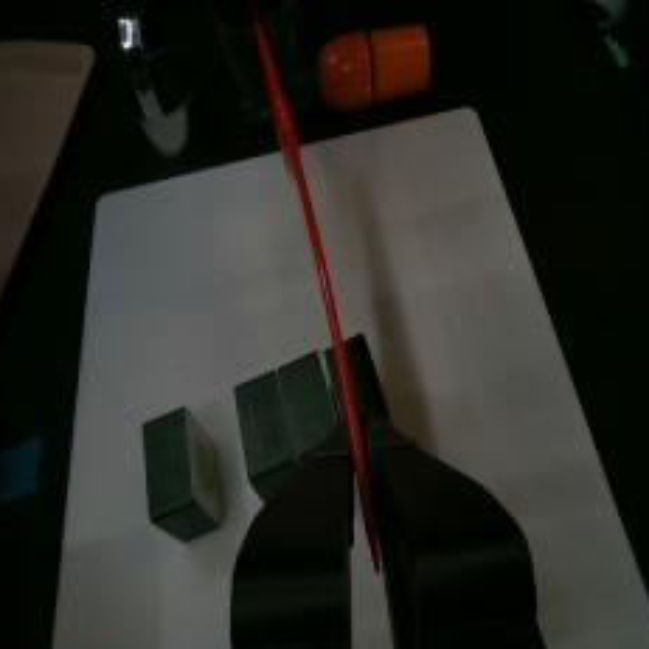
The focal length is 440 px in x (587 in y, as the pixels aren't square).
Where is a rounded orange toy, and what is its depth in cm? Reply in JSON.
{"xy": [380, 57], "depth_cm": 24.2}
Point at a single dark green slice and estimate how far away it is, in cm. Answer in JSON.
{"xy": [181, 470], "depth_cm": 16.7}
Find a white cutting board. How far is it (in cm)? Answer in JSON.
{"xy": [509, 338], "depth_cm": 20.6}
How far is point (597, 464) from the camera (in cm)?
18.3
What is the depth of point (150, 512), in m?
0.16
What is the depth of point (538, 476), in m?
0.18
